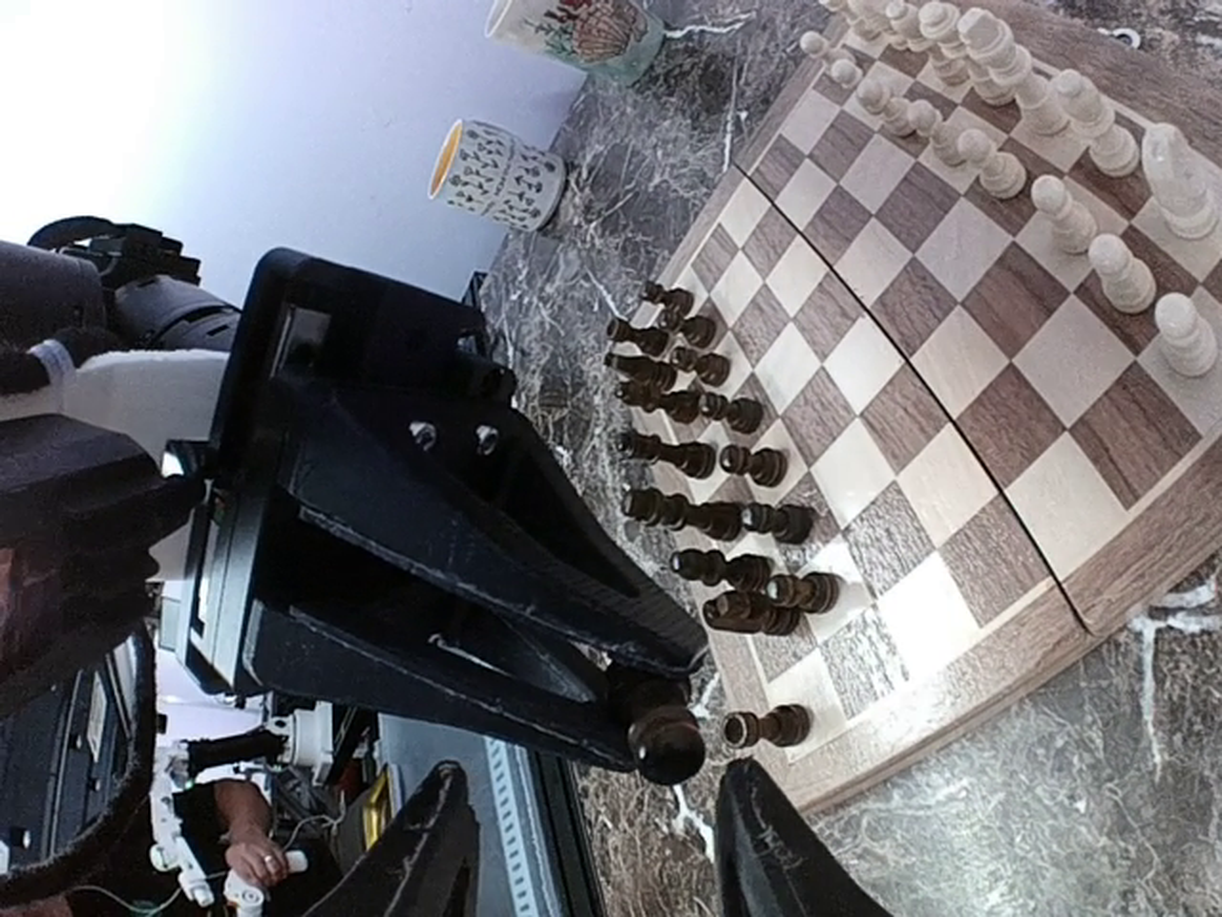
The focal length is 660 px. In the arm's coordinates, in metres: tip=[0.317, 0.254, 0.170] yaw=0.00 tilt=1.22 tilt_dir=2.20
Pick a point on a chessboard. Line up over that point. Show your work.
Chessboard: pixel (990, 434)
Where the gripper would land: (1019, 723)
Error right in the picture ≈ 0.018 m, ignoring height (the point only appears left of the landing spot because of the viewpoint)
Error up in the picture ≈ 0.089 m
Picture right, in the arm's axes = (cos(yaw), sin(yaw)) = (cos(0.00), sin(0.00)) = (1.000, 0.000)
Picture up, in the arm's axes = (-sin(yaw), cos(yaw)) = (0.000, 1.000)
Move = error right × picture right + error up × picture up = 0.018 × (1.000, 0.000) + 0.089 × (0.000, 1.000) = (0.018, 0.089) m
Goal = tip + move = (0.317, 0.254) + (0.018, 0.089) = (0.335, 0.343) m
Distance to move = √(0.018² + 0.089²) = 0.091 m
Lined up to begin with (within 0.02 m)? 0.091 ≥ 0.02, so no
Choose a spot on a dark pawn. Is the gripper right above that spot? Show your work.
Dark pawn: pixel (766, 467)
Where the gripper would land: (1019, 723)
Error right in the picture ≈ -0.074 m
Error up in the picture ≈ 0.111 m
Picture right, in the arm's axes = (cos(yaw), sin(yaw)) = (cos(0.00), sin(0.00)) = (1.000, 0.000)
Picture up, in the arm's axes = (-sin(yaw), cos(yaw)) = (0.000, 1.000)
Move = error right × picture right + error up × picture up = -0.074 × (1.000, 0.000) + 0.111 × (0.000, 1.000) = (-0.074, 0.111) m
Goal = tip + move = (0.317, 0.254) + (-0.074, 0.111) = (0.243, 0.365) m
Distance to move = √((-0.074)² + 0.111²) = 0.133 m
Lined up (within 0.02 m)? 0.133 ≥ 0.02, so no
